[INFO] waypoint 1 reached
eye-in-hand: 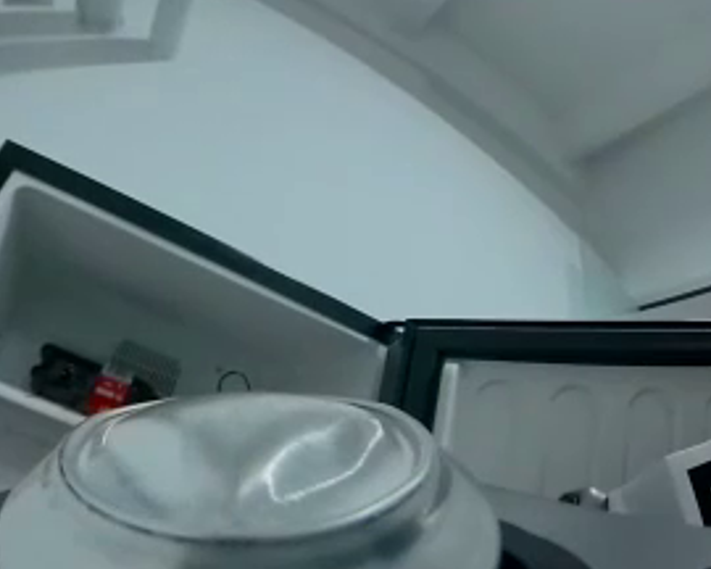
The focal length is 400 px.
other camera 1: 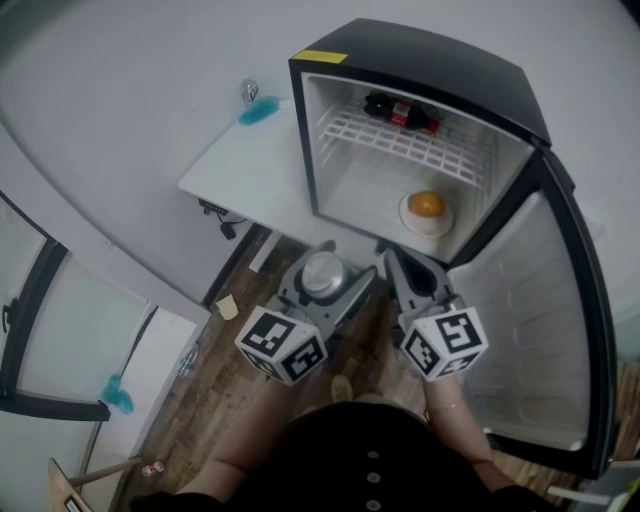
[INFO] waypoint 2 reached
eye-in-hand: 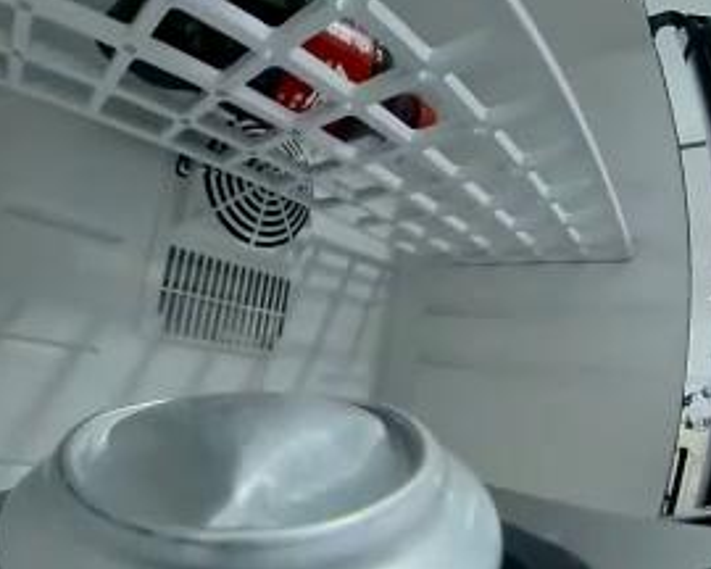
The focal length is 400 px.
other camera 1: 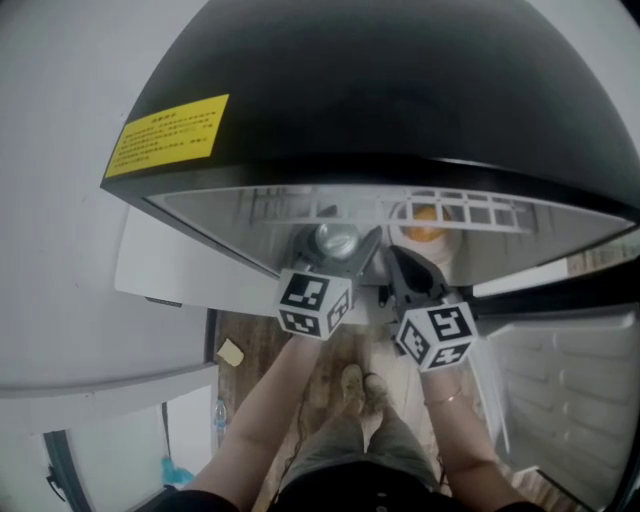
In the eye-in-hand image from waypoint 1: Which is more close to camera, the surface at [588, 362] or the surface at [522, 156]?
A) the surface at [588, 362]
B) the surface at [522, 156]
A) the surface at [588, 362]
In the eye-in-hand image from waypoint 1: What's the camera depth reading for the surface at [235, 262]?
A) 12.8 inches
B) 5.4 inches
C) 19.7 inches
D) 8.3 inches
A) 12.8 inches
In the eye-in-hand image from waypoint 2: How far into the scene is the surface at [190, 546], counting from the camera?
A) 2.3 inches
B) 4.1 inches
A) 2.3 inches
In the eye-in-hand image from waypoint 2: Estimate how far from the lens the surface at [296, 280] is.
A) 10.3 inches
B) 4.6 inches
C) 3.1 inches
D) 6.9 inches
A) 10.3 inches
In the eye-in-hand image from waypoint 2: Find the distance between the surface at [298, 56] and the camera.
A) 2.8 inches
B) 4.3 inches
B) 4.3 inches
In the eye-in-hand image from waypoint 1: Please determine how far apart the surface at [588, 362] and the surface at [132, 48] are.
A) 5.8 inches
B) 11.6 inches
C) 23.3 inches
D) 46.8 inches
D) 46.8 inches
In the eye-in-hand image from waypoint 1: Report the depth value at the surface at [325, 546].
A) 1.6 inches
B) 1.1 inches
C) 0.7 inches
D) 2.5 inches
D) 2.5 inches
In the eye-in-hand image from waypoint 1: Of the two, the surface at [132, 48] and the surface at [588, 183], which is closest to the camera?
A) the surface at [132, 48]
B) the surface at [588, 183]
A) the surface at [132, 48]
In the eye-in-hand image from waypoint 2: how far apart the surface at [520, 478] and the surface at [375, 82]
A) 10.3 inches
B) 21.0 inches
A) 10.3 inches
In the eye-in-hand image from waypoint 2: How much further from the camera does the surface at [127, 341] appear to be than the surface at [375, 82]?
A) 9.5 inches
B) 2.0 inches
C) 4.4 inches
B) 2.0 inches
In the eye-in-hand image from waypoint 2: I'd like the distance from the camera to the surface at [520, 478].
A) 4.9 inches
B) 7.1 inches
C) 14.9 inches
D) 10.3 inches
D) 10.3 inches
